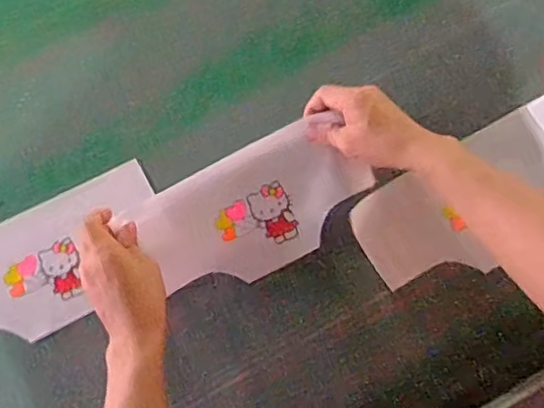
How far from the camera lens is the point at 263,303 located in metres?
0.601

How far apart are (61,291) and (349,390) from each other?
33.0 cm

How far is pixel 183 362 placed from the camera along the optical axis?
56.3 centimetres

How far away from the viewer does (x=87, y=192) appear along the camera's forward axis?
2.054ft

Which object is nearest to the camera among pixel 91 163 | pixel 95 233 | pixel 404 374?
pixel 95 233

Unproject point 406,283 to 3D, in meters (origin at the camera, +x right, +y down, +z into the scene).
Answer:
(0.145, 0.086, 0.608)

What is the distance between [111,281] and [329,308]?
23.6 cm

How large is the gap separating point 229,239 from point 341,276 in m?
0.128

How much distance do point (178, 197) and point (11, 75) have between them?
422 mm

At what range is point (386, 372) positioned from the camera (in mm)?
596

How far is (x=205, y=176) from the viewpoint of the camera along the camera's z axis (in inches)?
24.19

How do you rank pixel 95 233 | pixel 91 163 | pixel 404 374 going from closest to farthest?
pixel 95 233, pixel 404 374, pixel 91 163

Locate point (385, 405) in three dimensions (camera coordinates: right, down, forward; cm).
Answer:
(11.8, 21.1, 58.7)

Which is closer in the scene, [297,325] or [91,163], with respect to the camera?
[297,325]

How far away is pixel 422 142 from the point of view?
536 mm

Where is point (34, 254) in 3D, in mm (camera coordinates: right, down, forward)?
(-267, 56, 615)

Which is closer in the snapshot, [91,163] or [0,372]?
[0,372]

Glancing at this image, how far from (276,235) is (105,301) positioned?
0.637 ft

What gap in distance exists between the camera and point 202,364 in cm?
57.0

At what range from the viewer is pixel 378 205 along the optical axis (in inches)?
24.15

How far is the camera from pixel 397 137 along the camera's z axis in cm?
54.4

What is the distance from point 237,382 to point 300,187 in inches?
8.49

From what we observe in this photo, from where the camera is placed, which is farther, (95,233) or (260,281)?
(260,281)
